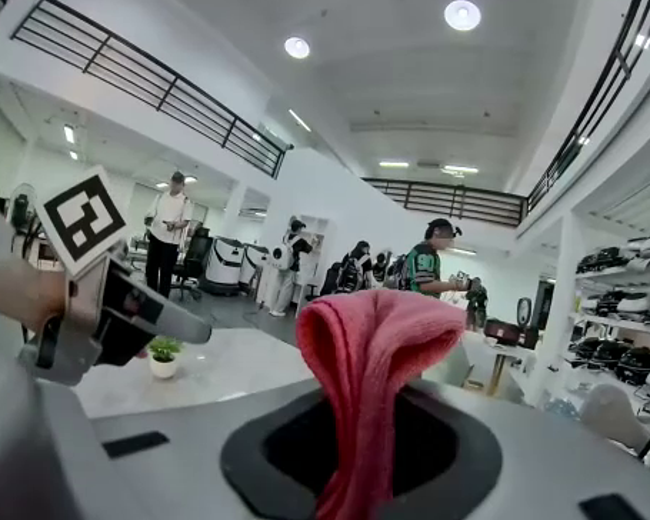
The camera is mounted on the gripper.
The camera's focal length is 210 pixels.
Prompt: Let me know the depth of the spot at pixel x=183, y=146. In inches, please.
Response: 129.1 in

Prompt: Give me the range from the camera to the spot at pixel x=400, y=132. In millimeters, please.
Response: 5409 mm

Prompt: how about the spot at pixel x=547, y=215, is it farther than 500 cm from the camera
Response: no

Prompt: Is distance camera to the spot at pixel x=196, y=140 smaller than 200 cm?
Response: no

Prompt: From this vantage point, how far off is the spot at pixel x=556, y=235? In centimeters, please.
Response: 221.3 cm

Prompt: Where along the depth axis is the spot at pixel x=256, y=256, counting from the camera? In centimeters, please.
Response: 446.2 cm

